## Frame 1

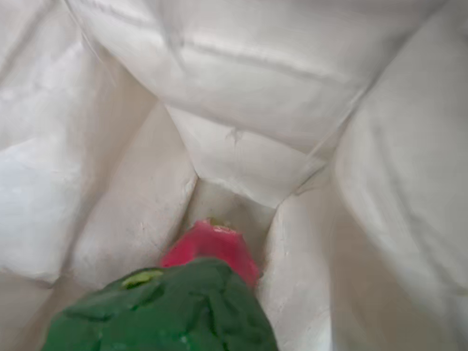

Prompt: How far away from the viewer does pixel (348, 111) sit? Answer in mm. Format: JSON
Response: {"value_mm": 117}

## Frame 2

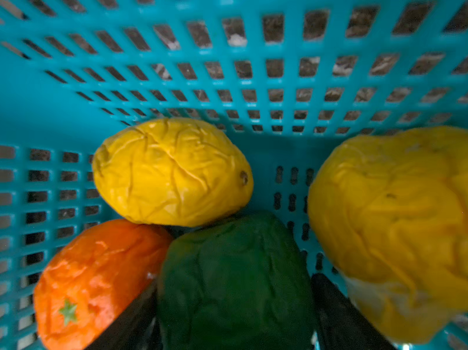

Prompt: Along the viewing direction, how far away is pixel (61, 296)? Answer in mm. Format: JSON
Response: {"value_mm": 88}

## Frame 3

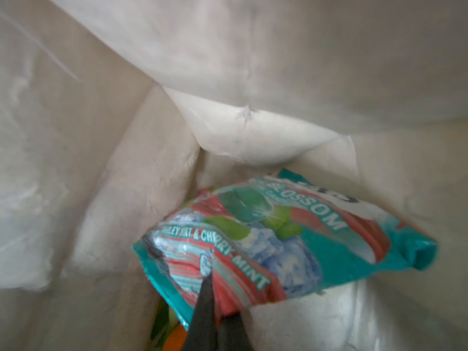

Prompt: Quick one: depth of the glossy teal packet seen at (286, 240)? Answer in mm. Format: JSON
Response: {"value_mm": 100}

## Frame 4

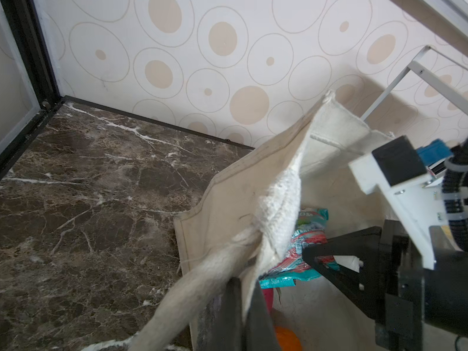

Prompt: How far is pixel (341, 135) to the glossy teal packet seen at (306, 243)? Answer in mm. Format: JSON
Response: {"value_mm": 124}

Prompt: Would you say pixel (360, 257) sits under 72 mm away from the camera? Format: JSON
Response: {"value": false}

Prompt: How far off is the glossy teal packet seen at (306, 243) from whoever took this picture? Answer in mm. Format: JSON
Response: {"value_mm": 229}

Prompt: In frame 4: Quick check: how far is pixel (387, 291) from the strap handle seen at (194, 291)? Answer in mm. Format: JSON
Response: {"value_mm": 166}

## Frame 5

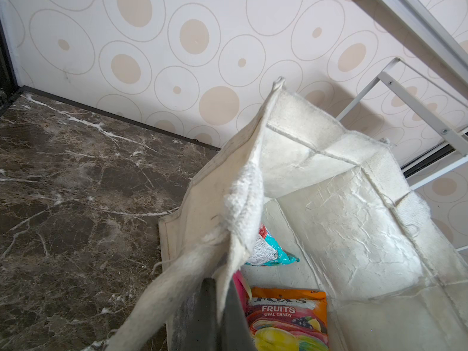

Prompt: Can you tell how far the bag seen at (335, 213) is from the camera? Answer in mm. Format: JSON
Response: {"value_mm": 259}

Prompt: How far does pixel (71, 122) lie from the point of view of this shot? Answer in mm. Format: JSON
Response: {"value_mm": 374}

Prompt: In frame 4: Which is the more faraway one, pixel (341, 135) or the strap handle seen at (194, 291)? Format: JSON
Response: {"value": "pixel (341, 135)"}

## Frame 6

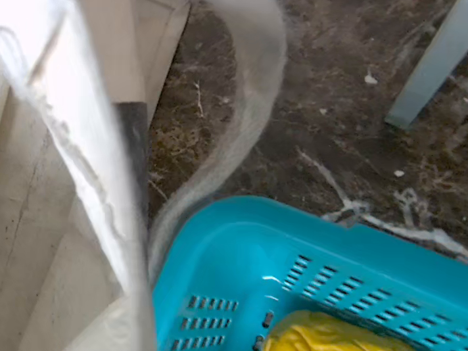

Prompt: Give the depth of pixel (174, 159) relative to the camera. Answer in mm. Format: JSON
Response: {"value_mm": 319}

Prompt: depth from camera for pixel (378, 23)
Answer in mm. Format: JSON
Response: {"value_mm": 326}

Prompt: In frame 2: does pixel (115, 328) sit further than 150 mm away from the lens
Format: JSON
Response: {"value": false}

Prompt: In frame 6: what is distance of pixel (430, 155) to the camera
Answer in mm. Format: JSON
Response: {"value_mm": 310}

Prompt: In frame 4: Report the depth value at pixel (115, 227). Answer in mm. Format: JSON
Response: {"value_mm": 320}

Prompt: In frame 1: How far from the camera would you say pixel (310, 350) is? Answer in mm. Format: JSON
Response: {"value_mm": 232}

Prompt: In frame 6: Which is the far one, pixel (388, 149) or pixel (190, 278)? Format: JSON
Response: {"value": "pixel (388, 149)"}

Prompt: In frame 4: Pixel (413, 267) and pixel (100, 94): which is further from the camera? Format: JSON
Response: {"value": "pixel (100, 94)"}

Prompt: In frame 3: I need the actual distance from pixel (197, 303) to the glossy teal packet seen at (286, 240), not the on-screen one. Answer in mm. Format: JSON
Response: {"value_mm": 50}

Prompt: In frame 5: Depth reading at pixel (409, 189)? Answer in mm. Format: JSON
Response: {"value_mm": 226}

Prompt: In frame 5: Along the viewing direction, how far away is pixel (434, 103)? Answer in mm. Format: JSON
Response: {"value_mm": 617}

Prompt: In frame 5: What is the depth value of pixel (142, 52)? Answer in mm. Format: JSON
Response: {"value_mm": 389}

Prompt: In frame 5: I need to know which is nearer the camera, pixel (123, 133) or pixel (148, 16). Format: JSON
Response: {"value": "pixel (148, 16)"}

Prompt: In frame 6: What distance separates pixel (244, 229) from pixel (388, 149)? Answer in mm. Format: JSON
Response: {"value_mm": 140}

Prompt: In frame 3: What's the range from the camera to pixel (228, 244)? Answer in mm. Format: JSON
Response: {"value_mm": 97}

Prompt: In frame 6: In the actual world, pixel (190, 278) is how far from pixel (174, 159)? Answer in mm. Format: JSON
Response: {"value_mm": 131}

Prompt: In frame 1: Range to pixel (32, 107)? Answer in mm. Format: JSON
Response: {"value_mm": 151}

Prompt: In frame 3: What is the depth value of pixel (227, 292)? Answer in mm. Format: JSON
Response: {"value_mm": 84}

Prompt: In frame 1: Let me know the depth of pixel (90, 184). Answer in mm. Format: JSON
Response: {"value_mm": 206}

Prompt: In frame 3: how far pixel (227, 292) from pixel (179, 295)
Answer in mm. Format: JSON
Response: {"value_mm": 40}

